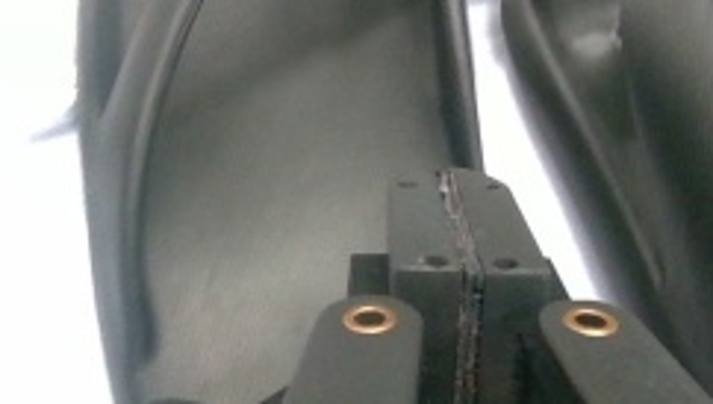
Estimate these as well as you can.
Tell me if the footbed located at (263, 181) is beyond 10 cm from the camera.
Yes
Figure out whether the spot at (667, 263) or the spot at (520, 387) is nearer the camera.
The spot at (520, 387)
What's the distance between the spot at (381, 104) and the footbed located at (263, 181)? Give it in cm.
4.5 cm
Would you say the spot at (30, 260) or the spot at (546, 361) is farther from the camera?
The spot at (30, 260)
